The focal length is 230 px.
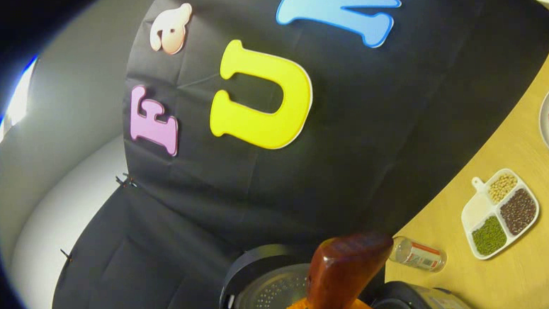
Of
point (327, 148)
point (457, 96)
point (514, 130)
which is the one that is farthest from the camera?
point (327, 148)

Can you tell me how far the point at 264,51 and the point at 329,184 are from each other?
1.532ft

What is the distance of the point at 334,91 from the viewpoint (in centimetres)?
52.6

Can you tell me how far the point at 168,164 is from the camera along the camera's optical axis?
837 mm

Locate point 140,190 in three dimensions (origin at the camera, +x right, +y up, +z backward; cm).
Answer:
(-66.0, -14.8, -94.9)

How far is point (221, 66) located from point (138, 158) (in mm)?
601

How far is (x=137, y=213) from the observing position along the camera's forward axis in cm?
86.9

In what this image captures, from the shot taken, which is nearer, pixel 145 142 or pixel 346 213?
pixel 346 213

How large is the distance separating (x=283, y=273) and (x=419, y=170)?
491 mm

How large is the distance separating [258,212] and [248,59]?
22.33 inches

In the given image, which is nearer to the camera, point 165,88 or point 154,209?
point 165,88

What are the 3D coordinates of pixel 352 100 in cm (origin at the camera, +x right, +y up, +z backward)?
(18.0, 15.4, -51.9)

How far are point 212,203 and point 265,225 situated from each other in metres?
0.227

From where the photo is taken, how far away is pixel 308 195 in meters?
0.688

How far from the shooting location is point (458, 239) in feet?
1.120

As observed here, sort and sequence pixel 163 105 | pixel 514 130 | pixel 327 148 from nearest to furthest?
pixel 514 130 → pixel 327 148 → pixel 163 105

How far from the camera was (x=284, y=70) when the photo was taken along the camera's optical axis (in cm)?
54.4

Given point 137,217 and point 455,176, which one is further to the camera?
point 137,217

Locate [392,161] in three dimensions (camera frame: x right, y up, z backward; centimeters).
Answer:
(30.9, -1.1, -54.3)

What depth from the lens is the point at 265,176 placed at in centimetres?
70.8

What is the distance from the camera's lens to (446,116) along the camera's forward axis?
43.2 centimetres

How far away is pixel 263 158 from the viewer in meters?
0.683

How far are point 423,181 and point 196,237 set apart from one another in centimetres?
85.9
